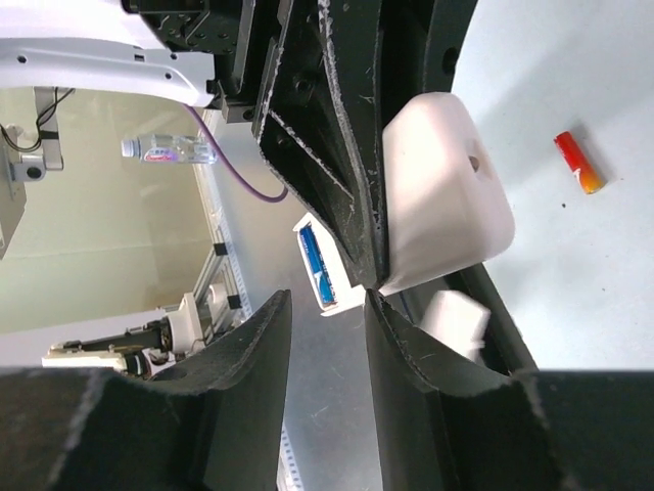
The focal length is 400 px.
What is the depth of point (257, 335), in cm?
9.5
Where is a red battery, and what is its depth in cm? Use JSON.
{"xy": [579, 165], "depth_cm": 25.1}
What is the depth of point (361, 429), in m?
0.50
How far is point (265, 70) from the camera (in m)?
0.15
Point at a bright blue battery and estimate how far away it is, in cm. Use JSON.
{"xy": [318, 268], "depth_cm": 21.1}
